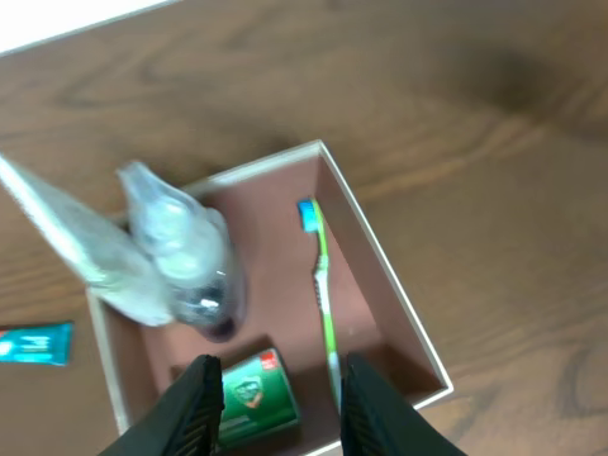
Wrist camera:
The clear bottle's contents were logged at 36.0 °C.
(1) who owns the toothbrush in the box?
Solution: can't tell from the photo
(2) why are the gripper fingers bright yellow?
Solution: they aren't, they're black
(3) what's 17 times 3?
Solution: 51
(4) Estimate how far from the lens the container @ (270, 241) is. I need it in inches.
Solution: About 14.7 inches
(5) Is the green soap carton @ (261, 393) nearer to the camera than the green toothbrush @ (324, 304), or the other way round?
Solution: The green soap carton
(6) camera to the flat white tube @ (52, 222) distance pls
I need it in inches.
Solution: About 6.7 inches
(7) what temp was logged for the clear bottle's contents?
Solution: 36.0 °C
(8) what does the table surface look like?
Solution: It's brown with a darker wood-grain pattern.
